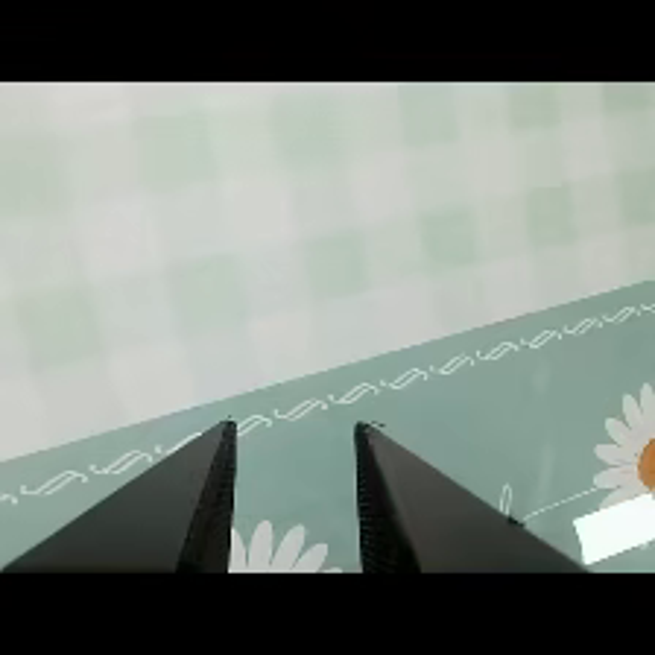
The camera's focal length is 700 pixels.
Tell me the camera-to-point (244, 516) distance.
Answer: ~39.3 cm
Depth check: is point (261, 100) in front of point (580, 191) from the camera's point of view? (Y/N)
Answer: Y
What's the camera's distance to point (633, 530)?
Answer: ~49.9 cm
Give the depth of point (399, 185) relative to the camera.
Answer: ~41.6 cm
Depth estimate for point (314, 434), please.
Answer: ~40.6 cm
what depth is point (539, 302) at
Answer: ~45.7 cm
